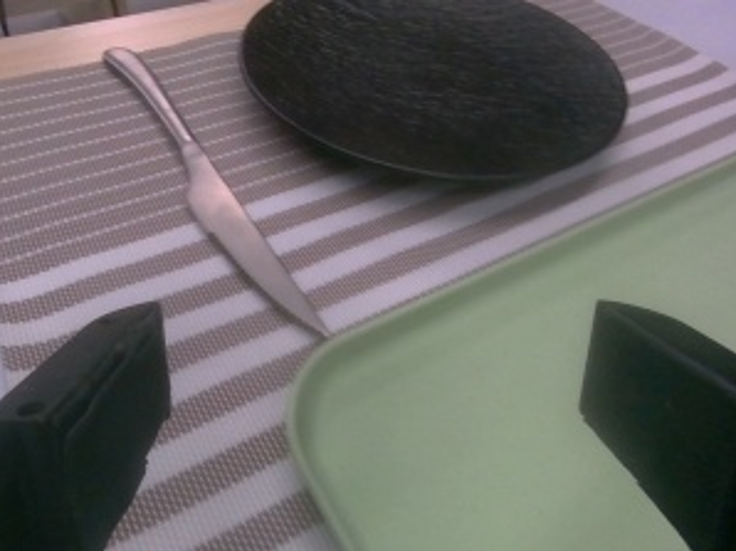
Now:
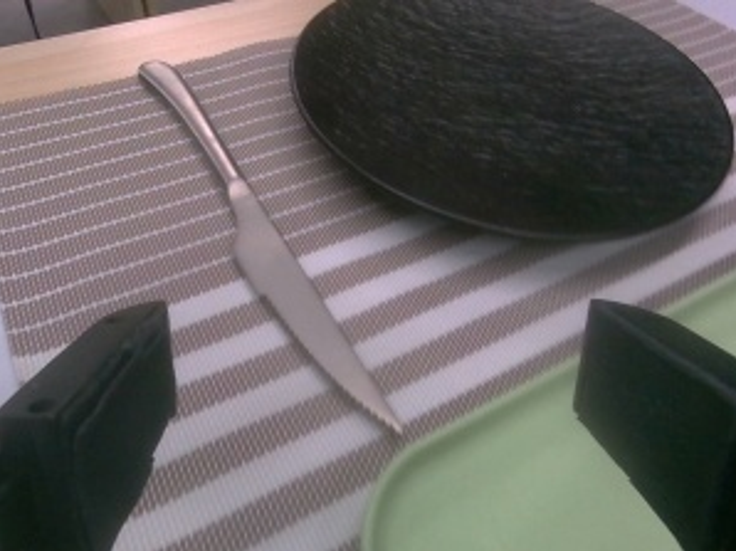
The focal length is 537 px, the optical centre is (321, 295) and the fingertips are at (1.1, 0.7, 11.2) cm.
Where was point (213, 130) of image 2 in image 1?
[170, 103]
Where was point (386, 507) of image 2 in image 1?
[310, 392]
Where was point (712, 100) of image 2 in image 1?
[612, 73]
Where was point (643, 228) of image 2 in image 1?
[546, 171]
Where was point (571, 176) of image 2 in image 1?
[488, 136]
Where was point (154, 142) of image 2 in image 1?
[116, 114]
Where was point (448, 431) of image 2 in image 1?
[367, 328]
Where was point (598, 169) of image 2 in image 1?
[513, 130]
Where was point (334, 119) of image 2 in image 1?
[278, 90]
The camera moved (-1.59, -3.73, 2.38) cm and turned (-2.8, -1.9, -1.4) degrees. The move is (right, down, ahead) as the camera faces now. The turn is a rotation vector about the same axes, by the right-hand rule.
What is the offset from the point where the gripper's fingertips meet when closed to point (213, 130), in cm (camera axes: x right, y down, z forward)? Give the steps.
In image 1: (170, 103)
Lens distortion: small
Corrected for the turn = (170, 103) rotated by (2.8, 1.9, 1.4) degrees = (191, 71)
Parallax in y = 71 - 130 = -59 px
Pixels from centre = 71 - 295 = -224 px
Depth = (focal length * move down - pixels from centre * move ahead) / parallax = (537 * (-3.73) - (-224) * 2.38) / (-59) = (-2003.01 - (-533.12)) / (-59) = -1469.89 / (-59) = 24.9 cm
Right of the camera = (x - centre x) * depth / focal length = (213 - 321) * 24.9 / 537 = -5.0 cm
Down from the camera = (y - centre y) * depth / focal length = (130 - 295) * 24.9 / 537 = -7.7 cm
From the fingertips = (right, down, depth) - fingertips = (-5.0, -7.7, 24.9) - (1.1, 0.7, 11.2) = (-6.1, -8.4, 13.7) cm
Would the fingertips close on that exact spot? no
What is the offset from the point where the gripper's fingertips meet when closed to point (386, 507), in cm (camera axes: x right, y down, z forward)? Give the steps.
In image 1: (310, 392)
Lens distortion: small
Corrected for the turn = (310, 392) rotated by (2.8, 1.9, 1.4) degrees = (326, 365)
Parallax in y = 365 - 507 = -142 px
Pixels from centre = 365 - 295 = 70 px
Depth = (focal length * move down - pixels from centre * move ahead) / parallax = (537 * (-3.73) - 70 * 2.38) / (-142) = (-2003.01 - 166.6) / (-142) = -2169.61 / (-142) = 15.3 cm
Right of the camera = (x - centre x) * depth / focal length = (386 - 321) * 15.3 / 537 = 1.9 cm
Down from the camera = (y - centre y) * depth / focal length = (507 - 295) * 15.3 / 537 = 6.0 cm
From the fingertips = (right, down, depth) - fingertips = (1.9, 6.0, 15.3) - (1.1, 0.7, 11.2) = (0.8, 5.3, 4.1) cm
Would the fingertips close on that exact spot? no
